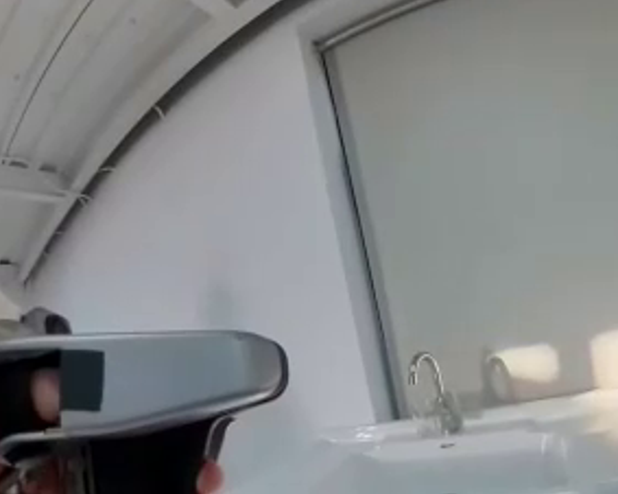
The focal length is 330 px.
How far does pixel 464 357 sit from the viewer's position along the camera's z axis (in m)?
0.898

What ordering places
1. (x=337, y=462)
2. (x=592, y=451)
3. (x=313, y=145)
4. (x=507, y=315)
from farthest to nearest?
(x=313, y=145) → (x=507, y=315) → (x=337, y=462) → (x=592, y=451)

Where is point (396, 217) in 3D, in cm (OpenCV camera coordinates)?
(29.0, -10.8, 113.0)

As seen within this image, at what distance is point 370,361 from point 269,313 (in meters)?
0.406

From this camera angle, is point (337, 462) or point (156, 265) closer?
point (337, 462)

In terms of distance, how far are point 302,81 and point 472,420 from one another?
4.312 feet

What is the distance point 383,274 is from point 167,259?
1043 mm

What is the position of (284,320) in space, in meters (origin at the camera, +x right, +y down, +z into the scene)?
(-0.088, 0.246, 1.144)

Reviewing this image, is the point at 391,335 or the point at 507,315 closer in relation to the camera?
the point at 507,315

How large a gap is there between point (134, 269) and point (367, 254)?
130.7 cm

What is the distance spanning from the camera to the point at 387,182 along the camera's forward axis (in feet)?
3.864

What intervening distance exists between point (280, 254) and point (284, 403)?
20.51 inches

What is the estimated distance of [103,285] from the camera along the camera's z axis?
2.032 metres

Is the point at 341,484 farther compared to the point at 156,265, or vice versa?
the point at 156,265

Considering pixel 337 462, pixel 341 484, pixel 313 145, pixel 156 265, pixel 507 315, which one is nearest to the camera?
pixel 341 484

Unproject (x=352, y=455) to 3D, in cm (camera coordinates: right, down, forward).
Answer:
(9.5, 55.9, 77.2)

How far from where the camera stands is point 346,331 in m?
1.002

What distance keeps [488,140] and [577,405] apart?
0.865 meters

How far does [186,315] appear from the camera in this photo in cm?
146.9

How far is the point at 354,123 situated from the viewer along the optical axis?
1.310 m

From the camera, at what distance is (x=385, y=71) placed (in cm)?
129.0

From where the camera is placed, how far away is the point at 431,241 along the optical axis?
104.4 centimetres

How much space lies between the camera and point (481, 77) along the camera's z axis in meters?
1.067
